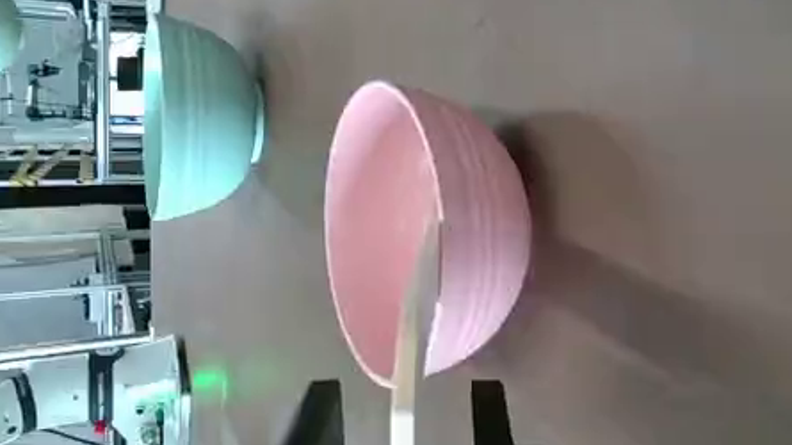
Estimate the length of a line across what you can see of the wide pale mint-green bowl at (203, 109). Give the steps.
Actual size ≈ 16.2 cm
Edge pixels: (204, 31), (204, 207)
Apparent size = 207 − 31 = 176 px
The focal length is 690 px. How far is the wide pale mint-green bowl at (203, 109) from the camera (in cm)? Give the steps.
Distance = focal length × actual size ÷ apparent size = 690 × 16.2 ÷ 176 = 63.5 cm
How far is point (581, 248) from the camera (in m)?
0.251
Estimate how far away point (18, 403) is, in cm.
105.4
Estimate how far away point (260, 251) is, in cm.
69.5
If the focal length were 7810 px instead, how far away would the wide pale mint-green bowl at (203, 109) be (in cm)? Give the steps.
Distance = focal length × actual size ÷ apparent size = 7810 × 16.2 ÷ 176 = 718.9 cm
